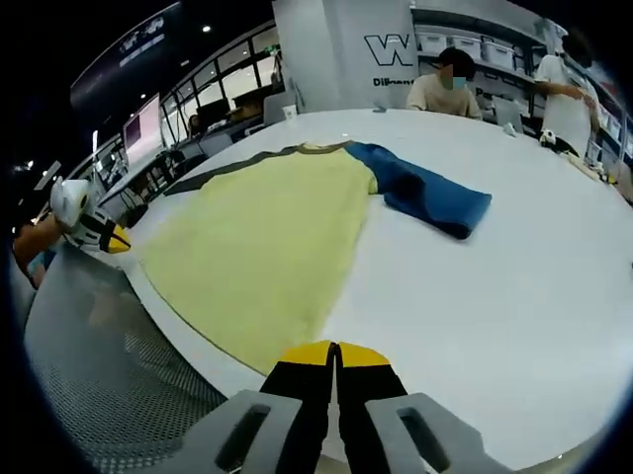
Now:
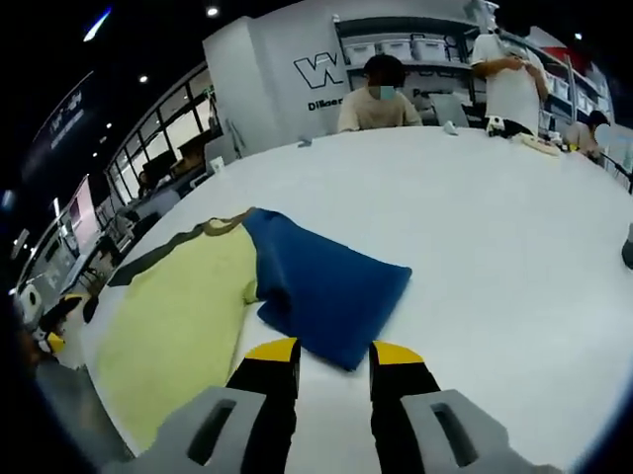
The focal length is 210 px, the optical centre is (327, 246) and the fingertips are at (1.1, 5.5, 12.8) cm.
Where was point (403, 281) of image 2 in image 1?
[485, 201]
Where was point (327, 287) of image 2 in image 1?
[436, 192]
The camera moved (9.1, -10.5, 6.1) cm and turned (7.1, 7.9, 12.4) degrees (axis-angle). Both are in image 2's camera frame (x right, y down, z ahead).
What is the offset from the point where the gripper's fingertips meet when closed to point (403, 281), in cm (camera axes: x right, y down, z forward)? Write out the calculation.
In image 1: (485, 201)
Lens distortion: too large to triangulate
Estimated depth ~ 18.7 cm
Right of the camera ~ 7.2 cm
Down from the camera ~ 3.3 cm
From the fingertips = (right, down, depth) - fingertips = (7.2, 3.3, 18.7) - (1.1, 5.5, 12.8) = (6.1, -2.2, 5.9) cm
Between the fingers? no
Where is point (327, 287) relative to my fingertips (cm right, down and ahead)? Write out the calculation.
In image 1: (436, 192)
Lens distortion: too large to triangulate
Estimated depth ~ 20.5 cm
Right of the camera = (x - centre x) * depth / focal length = (327 - 327) * 20.5 / 210 = 0.0 cm
Down from the camera = (y - centre y) * depth / focal length = (287 - 246) * 20.5 / 210 = 4.0 cm
From the fingertips = (right, down, depth) - fingertips = (0.0, 4.0, 20.5) - (1.1, 5.5, 12.8) = (-1.1, -1.5, 7.7) cm
Between the fingers? no
